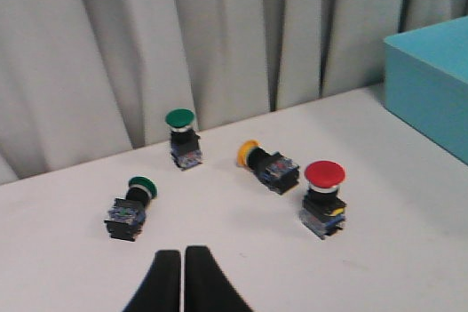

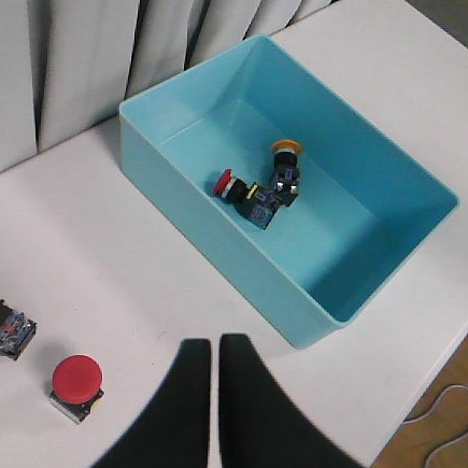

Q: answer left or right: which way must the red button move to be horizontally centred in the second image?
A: Right.
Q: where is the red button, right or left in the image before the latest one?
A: Right.
